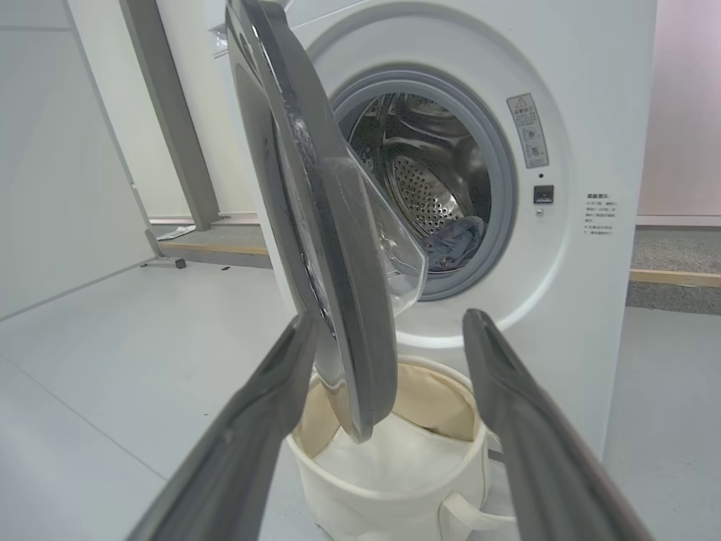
Point (183, 215) sits 2487 mm from the camera.
Measured from the camera, the light blue garment at (457, 239) is 649 mm away.
In this image, the depth of point (636, 267) is roughly 948 mm.
Along the camera's viewing axis, point (400, 44) is 448 mm out.
Judging by eye, point (455, 329) is 585 mm from the camera.
